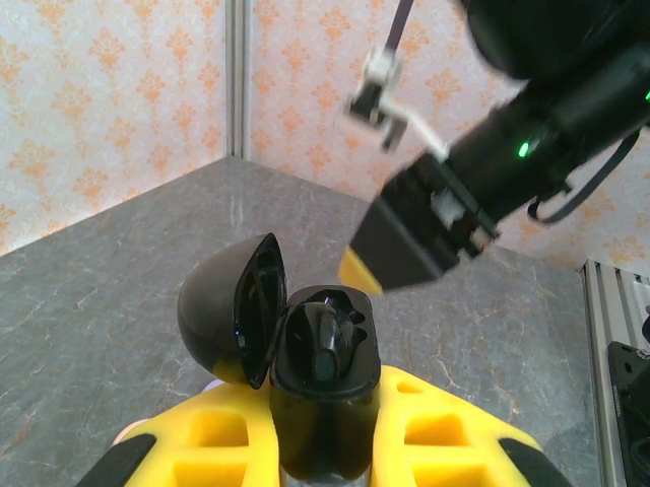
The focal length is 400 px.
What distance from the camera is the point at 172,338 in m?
0.432

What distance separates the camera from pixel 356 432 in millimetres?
72

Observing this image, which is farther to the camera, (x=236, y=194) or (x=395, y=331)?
(x=236, y=194)

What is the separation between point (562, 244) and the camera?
2.238 feet

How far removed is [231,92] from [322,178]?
25.7 centimetres

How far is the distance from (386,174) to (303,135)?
192 millimetres

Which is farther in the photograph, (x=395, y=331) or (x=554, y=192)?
(x=395, y=331)

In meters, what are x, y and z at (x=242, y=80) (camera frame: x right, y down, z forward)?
(-0.159, -0.334, 0.812)

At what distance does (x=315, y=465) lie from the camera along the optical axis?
75 millimetres

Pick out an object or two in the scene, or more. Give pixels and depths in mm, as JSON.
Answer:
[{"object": "open black case", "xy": [323, 355], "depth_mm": 69}]

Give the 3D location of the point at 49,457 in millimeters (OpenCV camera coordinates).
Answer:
(-218, 171, 318)

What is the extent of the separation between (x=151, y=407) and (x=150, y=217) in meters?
0.343

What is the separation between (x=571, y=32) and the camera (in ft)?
0.571

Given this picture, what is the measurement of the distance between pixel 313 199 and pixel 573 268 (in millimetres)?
474

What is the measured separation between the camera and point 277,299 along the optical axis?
0.091 meters

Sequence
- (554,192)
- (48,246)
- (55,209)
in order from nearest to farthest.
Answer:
(554,192) < (48,246) < (55,209)

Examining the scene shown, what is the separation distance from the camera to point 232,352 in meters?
0.071

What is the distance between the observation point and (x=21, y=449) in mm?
320
